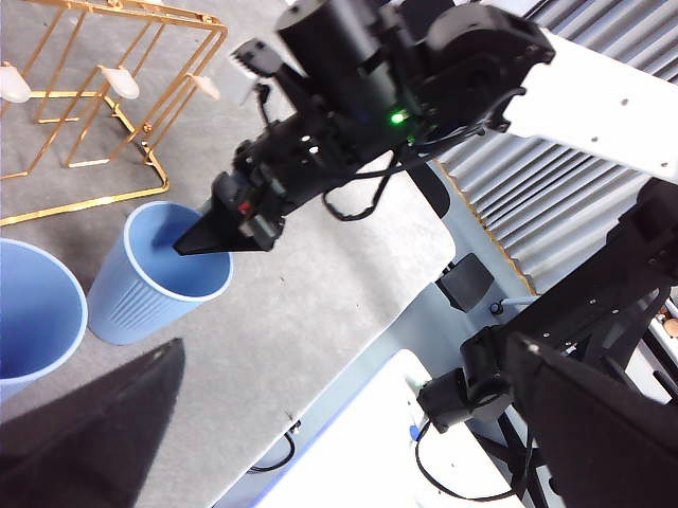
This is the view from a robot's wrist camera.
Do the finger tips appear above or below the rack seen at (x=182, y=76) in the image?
below
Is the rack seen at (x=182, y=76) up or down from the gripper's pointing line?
up
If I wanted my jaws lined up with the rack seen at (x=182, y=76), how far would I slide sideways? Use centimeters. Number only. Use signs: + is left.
15.3
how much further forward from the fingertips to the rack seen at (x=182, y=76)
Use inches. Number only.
14.4
